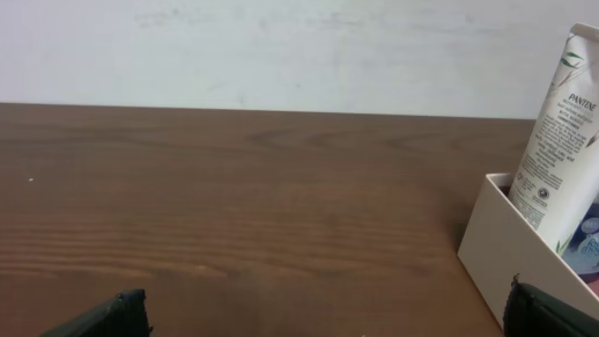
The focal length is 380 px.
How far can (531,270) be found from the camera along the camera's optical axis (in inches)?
9.52

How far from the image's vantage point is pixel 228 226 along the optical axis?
1.227ft

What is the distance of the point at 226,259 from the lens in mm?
336

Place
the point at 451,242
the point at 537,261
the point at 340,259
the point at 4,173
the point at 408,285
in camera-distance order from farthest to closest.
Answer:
the point at 4,173 → the point at 451,242 → the point at 340,259 → the point at 408,285 → the point at 537,261

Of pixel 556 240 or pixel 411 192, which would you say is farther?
pixel 411 192

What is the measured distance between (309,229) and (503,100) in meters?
0.45

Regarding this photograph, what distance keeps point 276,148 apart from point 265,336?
281mm

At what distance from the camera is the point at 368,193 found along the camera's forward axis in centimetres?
42.9

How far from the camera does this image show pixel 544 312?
7.6cm

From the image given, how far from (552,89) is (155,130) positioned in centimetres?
47.8

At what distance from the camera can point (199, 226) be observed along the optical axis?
1.223 ft

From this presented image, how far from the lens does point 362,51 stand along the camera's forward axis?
1.859 ft

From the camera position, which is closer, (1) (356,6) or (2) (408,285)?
(2) (408,285)

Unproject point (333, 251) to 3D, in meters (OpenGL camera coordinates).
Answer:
(0.032, -0.078, -0.348)

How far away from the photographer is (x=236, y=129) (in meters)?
0.56

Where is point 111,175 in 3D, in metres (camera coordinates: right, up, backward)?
(-0.215, -0.008, -0.442)

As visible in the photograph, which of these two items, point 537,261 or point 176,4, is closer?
point 537,261

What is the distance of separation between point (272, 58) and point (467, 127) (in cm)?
32.9

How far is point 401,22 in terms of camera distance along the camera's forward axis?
545 millimetres

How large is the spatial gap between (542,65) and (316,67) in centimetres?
36.6

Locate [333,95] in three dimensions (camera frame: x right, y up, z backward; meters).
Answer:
(0.056, 0.117, -0.603)

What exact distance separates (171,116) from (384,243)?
0.39 metres

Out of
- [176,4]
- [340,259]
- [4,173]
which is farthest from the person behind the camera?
[176,4]
